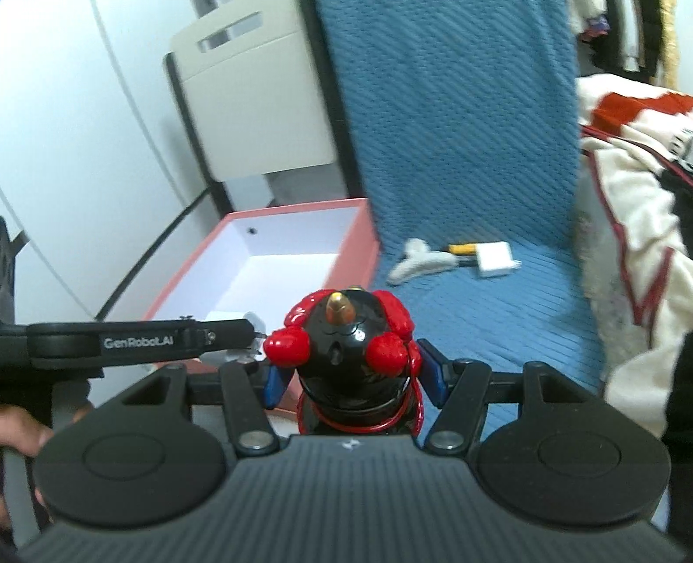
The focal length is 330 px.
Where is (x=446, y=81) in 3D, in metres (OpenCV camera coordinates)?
(0.139, -0.279, 0.377)

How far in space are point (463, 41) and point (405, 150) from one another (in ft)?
0.638

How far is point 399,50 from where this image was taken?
36.5cm

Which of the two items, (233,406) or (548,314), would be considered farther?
(548,314)

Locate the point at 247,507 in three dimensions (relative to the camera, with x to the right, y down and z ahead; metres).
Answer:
(-0.016, 0.036, 0.040)

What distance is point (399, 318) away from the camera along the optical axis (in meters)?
0.126

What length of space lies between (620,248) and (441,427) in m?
0.357

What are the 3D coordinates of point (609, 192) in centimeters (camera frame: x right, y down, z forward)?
(36.8, -12.0, 33.2)

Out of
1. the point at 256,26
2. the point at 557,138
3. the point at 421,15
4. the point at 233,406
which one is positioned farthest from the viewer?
the point at 256,26

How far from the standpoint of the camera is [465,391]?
0.077m

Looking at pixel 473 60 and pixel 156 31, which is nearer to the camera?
pixel 473 60

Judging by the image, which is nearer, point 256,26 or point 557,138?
point 557,138

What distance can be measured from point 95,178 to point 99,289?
22.3cm

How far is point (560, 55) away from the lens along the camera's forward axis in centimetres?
28.6

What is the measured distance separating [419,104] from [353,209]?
0.209 meters

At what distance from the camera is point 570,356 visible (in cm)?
34.4

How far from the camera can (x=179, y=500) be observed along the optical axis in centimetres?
3.9

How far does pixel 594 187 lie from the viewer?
368mm

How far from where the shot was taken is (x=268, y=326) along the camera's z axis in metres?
0.544

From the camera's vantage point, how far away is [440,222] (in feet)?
1.727

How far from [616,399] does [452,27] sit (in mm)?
487

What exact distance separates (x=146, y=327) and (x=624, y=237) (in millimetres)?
422

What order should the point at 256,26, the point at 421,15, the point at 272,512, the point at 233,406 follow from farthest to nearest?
the point at 256,26 > the point at 421,15 > the point at 233,406 > the point at 272,512
